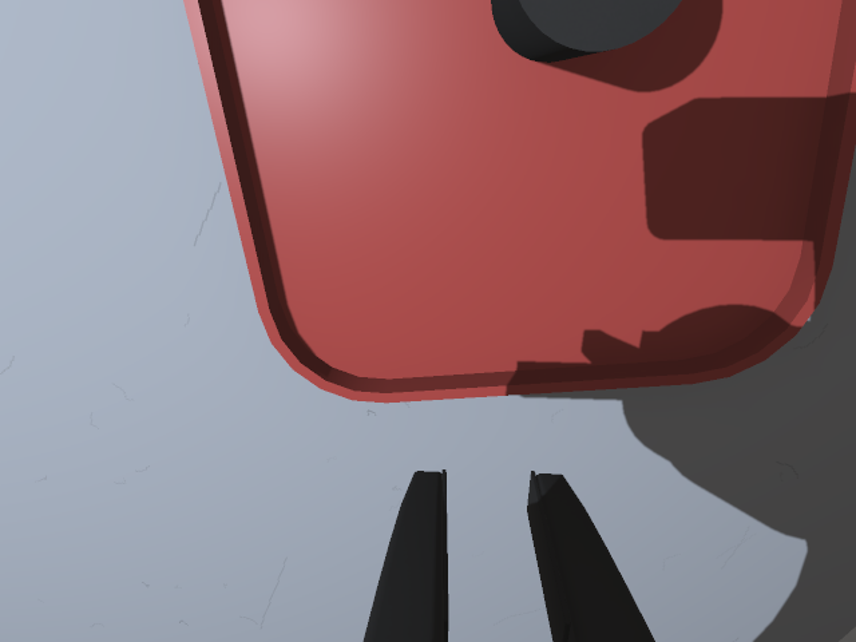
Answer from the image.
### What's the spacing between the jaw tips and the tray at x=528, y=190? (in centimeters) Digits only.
13.9

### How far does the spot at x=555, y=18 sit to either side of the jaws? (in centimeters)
1.6 to the right

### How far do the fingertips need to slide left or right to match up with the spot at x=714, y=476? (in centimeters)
12.2 to the right

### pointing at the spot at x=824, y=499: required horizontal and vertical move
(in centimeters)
17.5 to the right, 11.6 down

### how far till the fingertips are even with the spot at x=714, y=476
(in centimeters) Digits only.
13.1

